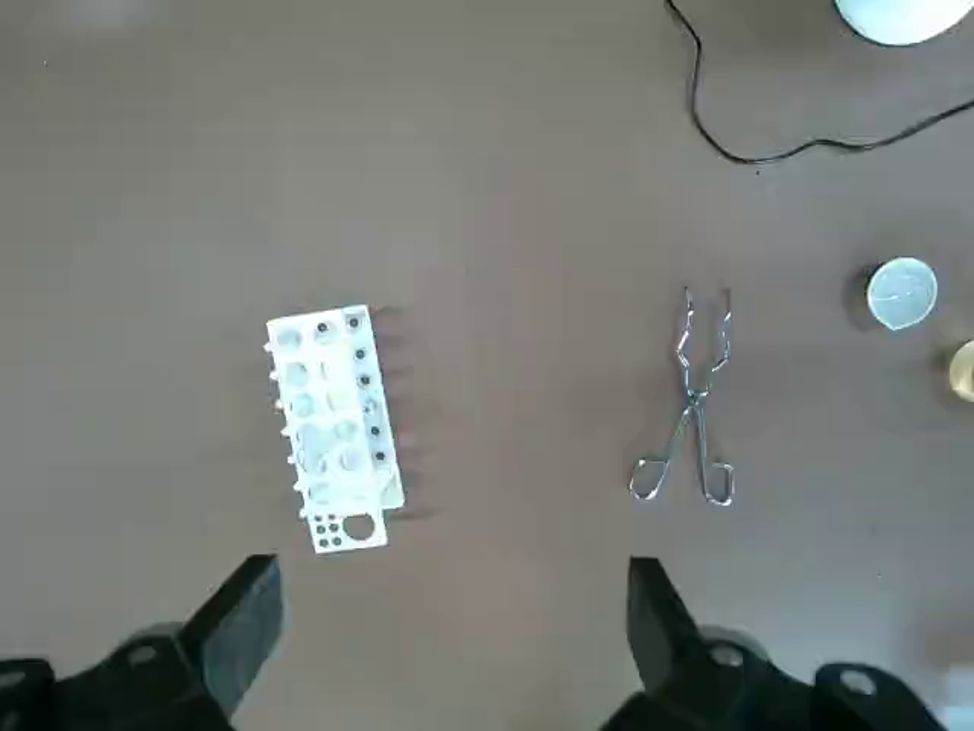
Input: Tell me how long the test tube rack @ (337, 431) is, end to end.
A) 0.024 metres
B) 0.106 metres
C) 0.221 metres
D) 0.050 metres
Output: C
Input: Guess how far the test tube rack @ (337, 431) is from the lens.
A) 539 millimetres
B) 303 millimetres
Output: A
